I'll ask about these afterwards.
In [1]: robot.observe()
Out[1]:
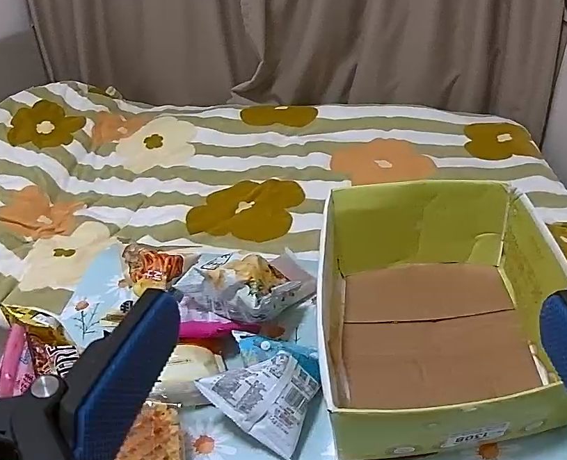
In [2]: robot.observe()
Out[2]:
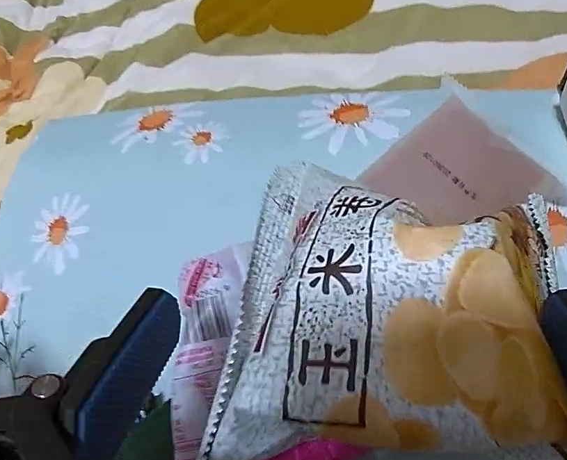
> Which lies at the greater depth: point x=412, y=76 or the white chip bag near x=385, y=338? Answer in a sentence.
In this photo, of point x=412, y=76 and the white chip bag near x=385, y=338, the more distant one is point x=412, y=76.
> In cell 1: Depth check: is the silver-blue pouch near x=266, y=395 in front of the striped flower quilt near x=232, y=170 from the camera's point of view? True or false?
True.
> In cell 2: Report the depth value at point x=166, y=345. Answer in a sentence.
The depth of point x=166, y=345 is 4.3 inches.
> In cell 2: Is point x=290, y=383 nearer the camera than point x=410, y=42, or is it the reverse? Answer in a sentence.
In the comparison between point x=290, y=383 and point x=410, y=42, the closer to the camera is point x=290, y=383.
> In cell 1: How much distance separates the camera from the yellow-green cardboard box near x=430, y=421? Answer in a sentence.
The yellow-green cardboard box near x=430, y=421 is at a depth of 11.8 inches.
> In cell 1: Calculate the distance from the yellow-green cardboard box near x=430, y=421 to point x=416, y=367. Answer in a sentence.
The distance from the yellow-green cardboard box near x=430, y=421 to point x=416, y=367 is 5.8 inches.
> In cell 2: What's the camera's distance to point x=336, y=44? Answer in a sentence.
Point x=336, y=44 is at a depth of 19.2 inches.
